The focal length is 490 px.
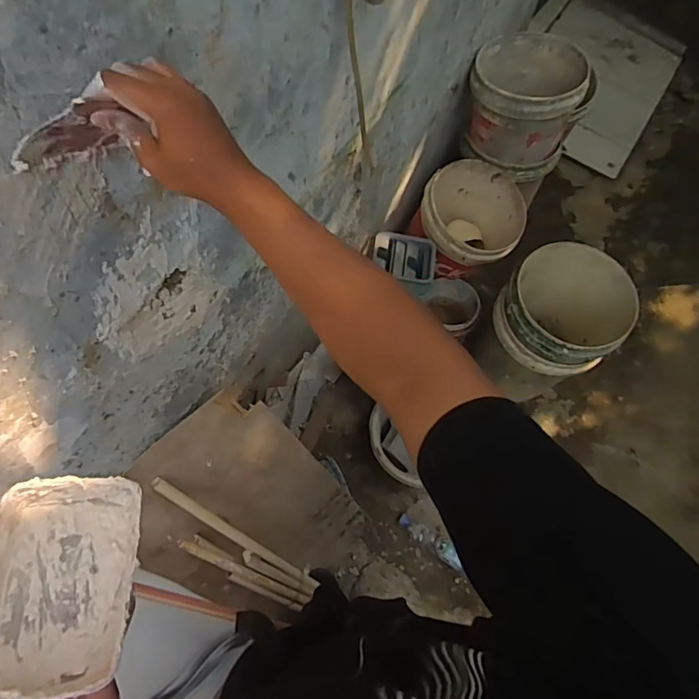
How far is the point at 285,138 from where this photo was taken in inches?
30.36

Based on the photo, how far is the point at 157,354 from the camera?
785 mm

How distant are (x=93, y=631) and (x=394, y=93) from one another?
1085mm

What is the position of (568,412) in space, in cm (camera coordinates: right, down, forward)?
(77.9, 22.4, 175.2)

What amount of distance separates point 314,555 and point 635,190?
212.4 centimetres

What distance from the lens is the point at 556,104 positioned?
1.401 m

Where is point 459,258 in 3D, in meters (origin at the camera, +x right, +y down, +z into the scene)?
(0.332, -0.274, 1.488)

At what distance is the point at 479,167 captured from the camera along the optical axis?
5.370ft

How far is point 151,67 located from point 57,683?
512 mm

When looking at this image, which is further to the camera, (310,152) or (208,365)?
(208,365)

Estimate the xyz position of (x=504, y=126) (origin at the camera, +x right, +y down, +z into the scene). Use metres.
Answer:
(0.474, -0.682, 1.506)

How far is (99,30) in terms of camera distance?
41.2 cm

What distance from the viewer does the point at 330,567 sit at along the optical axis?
1406 mm

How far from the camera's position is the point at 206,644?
1.262 metres

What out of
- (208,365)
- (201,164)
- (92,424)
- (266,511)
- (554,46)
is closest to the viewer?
(201,164)

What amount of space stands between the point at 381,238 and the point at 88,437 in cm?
102.3

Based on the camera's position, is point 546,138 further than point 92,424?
Yes

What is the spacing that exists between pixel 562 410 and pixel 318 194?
1.233 metres

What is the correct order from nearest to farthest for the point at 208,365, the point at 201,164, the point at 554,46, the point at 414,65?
the point at 201,164 < the point at 208,365 < the point at 414,65 < the point at 554,46

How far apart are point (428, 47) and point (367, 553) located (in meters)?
1.347

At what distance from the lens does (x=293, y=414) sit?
150.0 cm

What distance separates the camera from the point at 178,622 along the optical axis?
1.247m

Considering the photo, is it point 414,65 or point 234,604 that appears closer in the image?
point 414,65
